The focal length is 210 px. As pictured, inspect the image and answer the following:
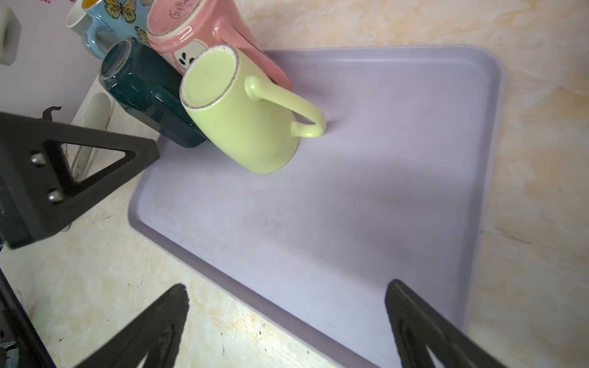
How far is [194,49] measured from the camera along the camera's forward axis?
0.18m

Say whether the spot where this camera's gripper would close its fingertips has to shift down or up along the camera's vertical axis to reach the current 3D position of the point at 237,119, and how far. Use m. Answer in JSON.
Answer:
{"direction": "up", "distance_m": 0.093}

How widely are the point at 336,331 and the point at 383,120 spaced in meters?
0.18

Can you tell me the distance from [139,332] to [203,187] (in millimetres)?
212

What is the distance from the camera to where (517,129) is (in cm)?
16.6

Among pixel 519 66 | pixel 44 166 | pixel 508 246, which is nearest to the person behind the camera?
pixel 44 166

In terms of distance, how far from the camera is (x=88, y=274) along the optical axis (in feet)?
1.00

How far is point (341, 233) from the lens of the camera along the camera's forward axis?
0.621 ft

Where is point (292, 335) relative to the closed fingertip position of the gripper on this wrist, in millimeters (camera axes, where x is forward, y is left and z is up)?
(78, -4, -74)

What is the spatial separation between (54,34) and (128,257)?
0.56 meters

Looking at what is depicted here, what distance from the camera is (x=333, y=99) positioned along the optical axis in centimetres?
23.2

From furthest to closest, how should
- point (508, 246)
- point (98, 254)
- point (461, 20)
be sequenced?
1. point (98, 254)
2. point (461, 20)
3. point (508, 246)

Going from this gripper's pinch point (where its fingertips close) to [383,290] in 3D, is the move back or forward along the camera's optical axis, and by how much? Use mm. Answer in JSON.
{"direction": "forward", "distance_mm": 71}

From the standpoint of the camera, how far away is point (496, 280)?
14.5 cm

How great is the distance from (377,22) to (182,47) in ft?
0.72

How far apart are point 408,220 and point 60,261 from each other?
20.18 inches

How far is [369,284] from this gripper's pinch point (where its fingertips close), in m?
0.11

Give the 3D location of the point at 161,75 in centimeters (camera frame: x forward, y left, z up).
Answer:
(21.6, 13.1, 9.9)

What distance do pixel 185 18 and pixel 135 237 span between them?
26.9 cm

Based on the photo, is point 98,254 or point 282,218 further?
point 98,254

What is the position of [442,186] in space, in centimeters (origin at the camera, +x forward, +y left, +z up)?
(17.1, -12.9, -0.7)

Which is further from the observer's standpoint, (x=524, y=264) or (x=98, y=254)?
(x=98, y=254)

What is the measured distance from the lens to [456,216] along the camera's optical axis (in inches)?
6.39

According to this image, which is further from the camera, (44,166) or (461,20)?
(461,20)

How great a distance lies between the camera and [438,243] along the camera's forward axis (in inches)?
6.35

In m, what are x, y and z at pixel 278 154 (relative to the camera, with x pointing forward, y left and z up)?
(0.211, 0.009, 0.022)

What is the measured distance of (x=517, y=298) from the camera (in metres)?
0.14
